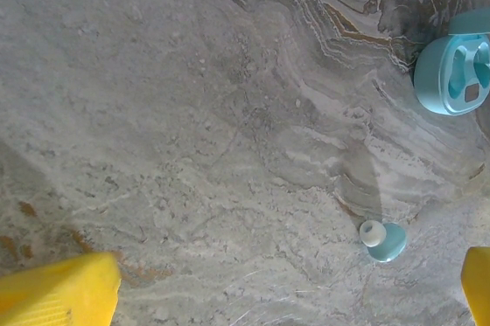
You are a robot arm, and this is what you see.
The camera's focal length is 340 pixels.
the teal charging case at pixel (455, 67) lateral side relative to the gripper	right
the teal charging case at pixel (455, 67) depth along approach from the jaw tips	10 cm
